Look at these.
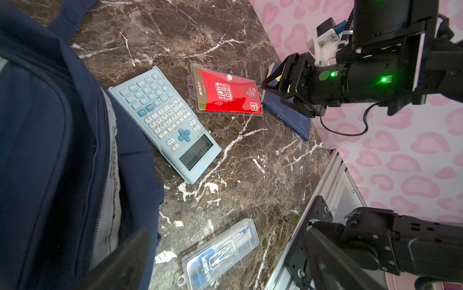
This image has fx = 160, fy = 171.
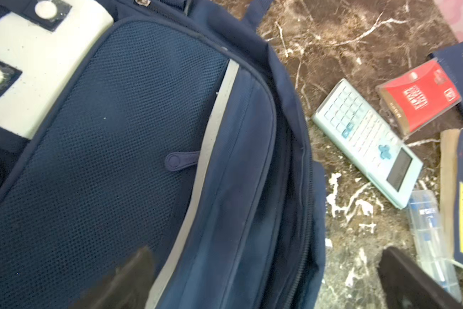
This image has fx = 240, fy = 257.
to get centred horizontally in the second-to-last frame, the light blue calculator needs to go right.
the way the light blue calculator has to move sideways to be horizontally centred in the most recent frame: left.
